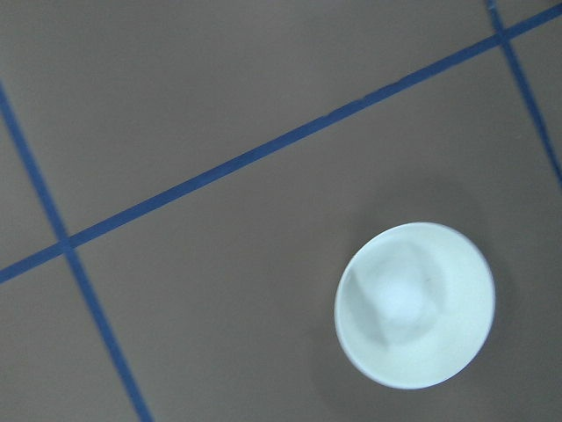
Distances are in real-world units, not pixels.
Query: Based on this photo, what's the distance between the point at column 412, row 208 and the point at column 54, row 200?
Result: 295 millimeters.
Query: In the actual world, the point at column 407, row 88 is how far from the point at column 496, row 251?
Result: 158 millimeters.
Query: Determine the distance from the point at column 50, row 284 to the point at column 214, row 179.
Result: 157 millimeters.
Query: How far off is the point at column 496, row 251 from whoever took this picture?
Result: 349 millimeters.
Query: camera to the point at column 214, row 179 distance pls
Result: 338 millimeters.
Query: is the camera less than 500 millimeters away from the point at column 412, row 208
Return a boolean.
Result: True
